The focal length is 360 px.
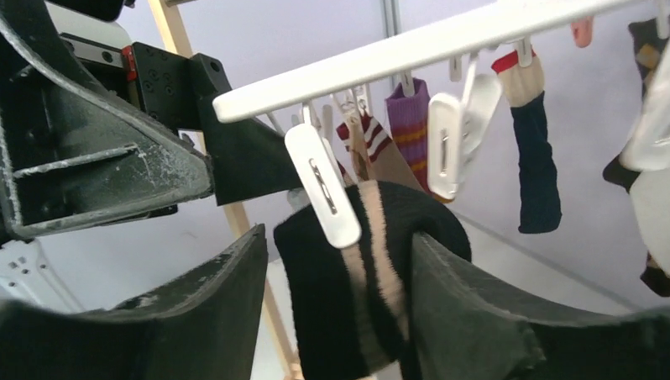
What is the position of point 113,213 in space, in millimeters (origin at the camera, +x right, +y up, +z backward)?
(-81, -9, -133)

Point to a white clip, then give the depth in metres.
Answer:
(321,187), 0.138 metres

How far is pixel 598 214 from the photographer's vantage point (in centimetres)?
60.1

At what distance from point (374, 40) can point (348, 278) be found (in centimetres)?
84.7

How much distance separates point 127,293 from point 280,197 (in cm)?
40.6

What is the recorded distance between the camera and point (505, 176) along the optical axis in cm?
75.5

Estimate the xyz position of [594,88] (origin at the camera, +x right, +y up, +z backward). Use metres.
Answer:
(0.396, 0.155, -0.543)

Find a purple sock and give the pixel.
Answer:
(410, 115)

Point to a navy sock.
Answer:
[536, 157]

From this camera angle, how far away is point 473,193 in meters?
0.855

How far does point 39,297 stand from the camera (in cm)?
45.6

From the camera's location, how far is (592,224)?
0.616 m

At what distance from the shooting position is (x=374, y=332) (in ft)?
0.450

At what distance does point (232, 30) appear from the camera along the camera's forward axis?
2.390 ft

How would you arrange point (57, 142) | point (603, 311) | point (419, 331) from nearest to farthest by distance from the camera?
1. point (419, 331)
2. point (57, 142)
3. point (603, 311)

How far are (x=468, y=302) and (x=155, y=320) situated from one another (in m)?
0.060

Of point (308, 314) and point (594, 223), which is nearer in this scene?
point (308, 314)

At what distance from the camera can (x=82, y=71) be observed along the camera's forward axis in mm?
139

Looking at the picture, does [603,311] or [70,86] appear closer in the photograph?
[70,86]

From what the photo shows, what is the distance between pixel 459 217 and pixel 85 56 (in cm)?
85.6
